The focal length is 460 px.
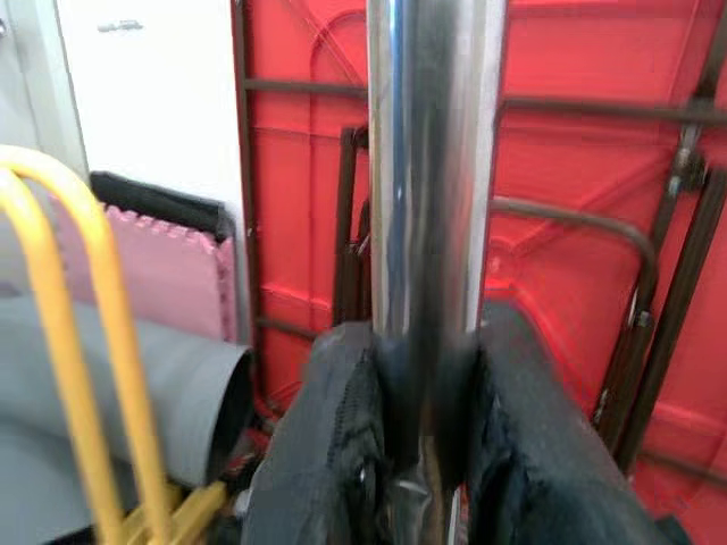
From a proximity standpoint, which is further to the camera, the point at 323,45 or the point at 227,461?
the point at 227,461

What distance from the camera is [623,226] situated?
502 mm

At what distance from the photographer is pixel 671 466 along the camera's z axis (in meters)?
0.586

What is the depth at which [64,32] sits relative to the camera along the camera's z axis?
0.996m

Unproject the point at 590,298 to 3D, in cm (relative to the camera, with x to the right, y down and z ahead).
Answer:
(27.9, 3.7, 56.6)

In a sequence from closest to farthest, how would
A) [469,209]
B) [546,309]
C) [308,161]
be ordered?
1. [469,209]
2. [546,309]
3. [308,161]

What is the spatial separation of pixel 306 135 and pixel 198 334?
49.7 cm

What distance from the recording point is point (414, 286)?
0.070m

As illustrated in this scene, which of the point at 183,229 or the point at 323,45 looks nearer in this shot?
the point at 323,45

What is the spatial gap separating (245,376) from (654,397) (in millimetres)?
694

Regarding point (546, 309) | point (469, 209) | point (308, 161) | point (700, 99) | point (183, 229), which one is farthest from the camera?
point (183, 229)

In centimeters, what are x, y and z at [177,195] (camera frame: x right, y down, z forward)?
(-37.9, -14.7, 93.6)

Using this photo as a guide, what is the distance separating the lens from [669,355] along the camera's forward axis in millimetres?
498

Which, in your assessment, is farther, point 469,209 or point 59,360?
point 59,360

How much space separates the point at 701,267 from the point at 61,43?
1.248 meters

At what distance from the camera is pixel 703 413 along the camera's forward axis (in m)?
0.552

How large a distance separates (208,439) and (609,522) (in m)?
0.802

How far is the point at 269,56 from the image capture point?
693 mm

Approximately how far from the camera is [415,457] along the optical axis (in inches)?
3.27

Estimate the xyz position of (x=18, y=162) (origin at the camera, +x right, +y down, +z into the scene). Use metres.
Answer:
(-0.458, -0.139, 0.608)

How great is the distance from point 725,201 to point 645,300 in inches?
4.85

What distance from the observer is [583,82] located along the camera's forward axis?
497 millimetres

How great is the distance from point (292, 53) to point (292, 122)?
9.6 cm
